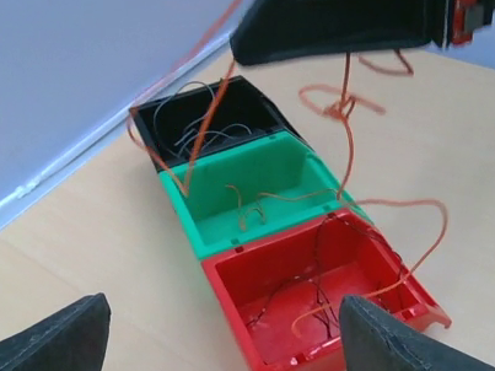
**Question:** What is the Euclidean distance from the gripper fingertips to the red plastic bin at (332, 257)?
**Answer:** The gap is 32.6 cm.

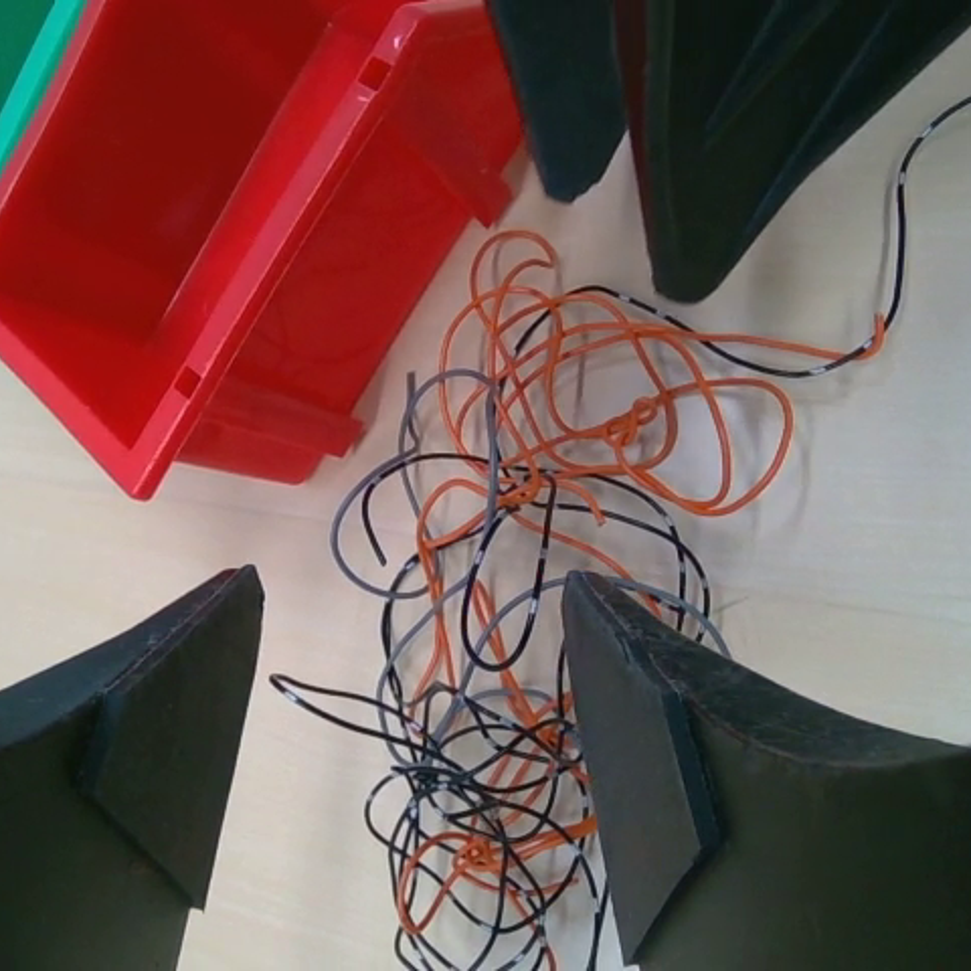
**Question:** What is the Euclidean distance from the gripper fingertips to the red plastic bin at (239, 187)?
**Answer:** The gap is 21.9 cm.

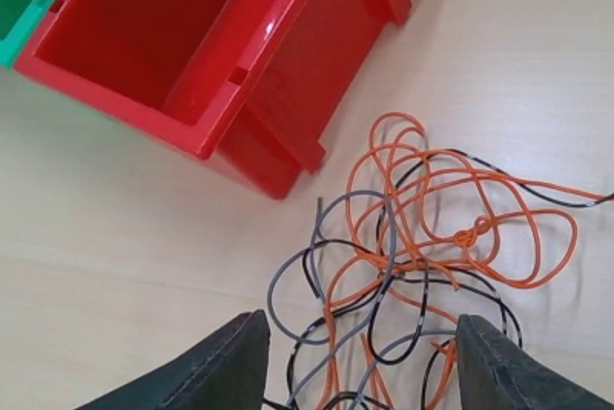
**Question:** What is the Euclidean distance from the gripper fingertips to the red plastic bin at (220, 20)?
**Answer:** The gap is 25.6 cm.

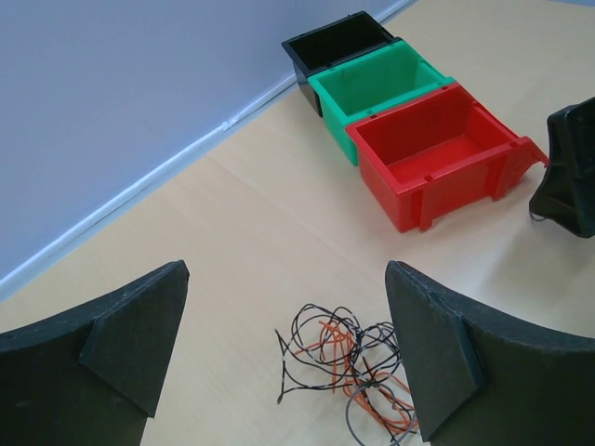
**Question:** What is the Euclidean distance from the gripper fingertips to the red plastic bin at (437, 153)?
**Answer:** The gap is 37.3 cm.

